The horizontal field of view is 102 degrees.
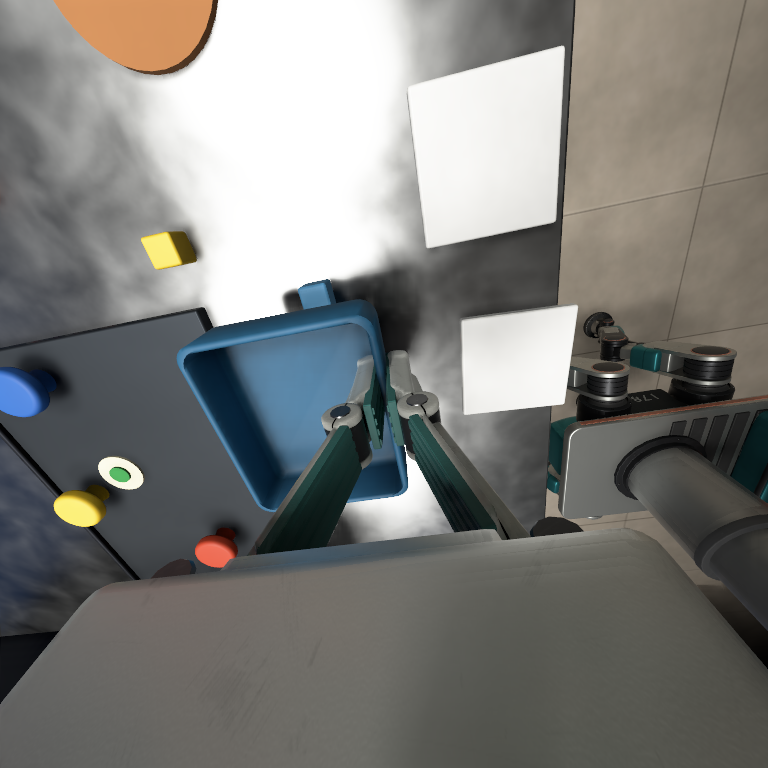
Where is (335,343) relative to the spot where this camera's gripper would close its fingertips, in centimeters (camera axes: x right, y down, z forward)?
(-2.9, -2.3, 0.6)

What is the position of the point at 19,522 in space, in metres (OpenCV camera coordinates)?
(-0.409, 0.155, 0.347)

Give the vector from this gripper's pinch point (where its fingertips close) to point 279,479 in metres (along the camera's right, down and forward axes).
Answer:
(-0.077, 0.070, 0.052)

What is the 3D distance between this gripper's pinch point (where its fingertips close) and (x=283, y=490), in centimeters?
11.2

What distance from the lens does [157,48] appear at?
0.17 metres

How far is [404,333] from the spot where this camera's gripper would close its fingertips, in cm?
8.0

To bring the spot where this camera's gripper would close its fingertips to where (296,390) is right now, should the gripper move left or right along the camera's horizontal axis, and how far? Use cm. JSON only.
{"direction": "left", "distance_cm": 5.6}

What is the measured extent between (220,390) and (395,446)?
0.345 ft

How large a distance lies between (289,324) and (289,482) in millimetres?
126

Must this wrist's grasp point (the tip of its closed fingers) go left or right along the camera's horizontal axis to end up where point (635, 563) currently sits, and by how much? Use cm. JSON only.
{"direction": "right", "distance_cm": 3.3}

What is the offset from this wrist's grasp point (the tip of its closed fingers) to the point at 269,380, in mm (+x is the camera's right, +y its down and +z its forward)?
(-72, -2, 19)

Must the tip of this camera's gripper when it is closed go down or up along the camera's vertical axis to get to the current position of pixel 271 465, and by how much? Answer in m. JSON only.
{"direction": "down", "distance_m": 0.058}

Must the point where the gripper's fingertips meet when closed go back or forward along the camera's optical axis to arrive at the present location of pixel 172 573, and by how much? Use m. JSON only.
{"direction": "back", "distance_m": 0.112}

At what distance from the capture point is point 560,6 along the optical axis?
0.16 meters

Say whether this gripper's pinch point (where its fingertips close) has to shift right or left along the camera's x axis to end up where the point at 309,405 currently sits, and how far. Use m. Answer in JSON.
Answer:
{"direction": "left", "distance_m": 0.049}

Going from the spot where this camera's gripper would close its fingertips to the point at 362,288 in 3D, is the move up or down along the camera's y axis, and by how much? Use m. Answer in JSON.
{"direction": "up", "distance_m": 0.069}

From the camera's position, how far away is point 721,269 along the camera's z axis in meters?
1.05

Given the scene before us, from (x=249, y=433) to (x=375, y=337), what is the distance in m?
0.11

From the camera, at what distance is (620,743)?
0.03 metres

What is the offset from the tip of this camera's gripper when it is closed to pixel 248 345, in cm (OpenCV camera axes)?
(-8.0, -2.2, 0.7)
